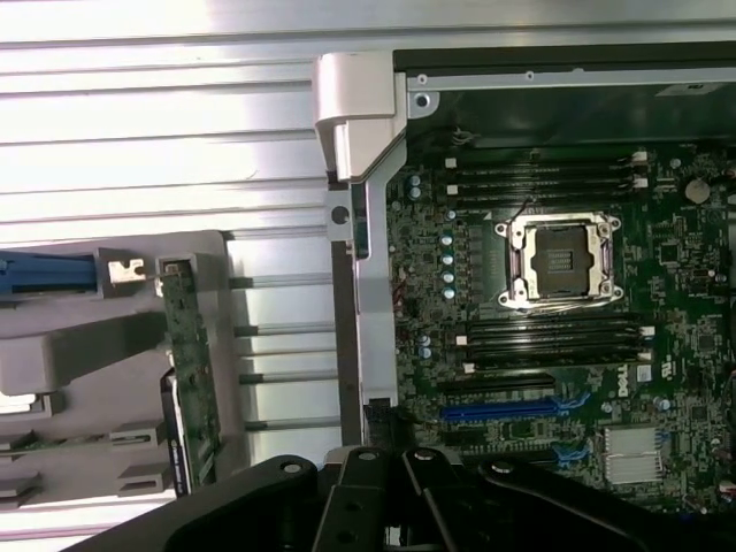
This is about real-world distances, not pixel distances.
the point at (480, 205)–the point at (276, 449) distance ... 25.9 centimetres.
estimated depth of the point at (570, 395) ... 36.2 centimetres.
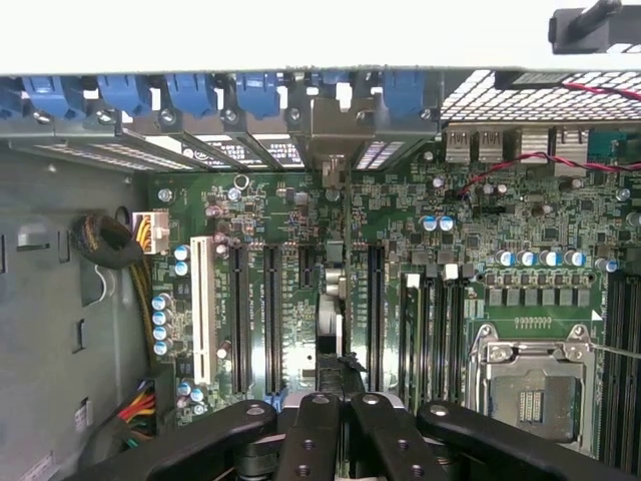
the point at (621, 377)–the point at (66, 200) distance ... 31.7 centimetres.
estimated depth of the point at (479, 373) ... 23.6 centimetres.
